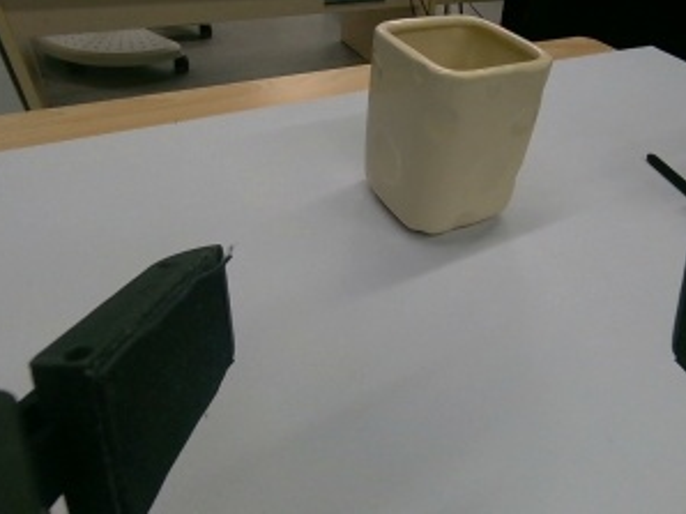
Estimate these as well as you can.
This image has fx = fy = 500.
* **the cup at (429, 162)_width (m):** 0.095
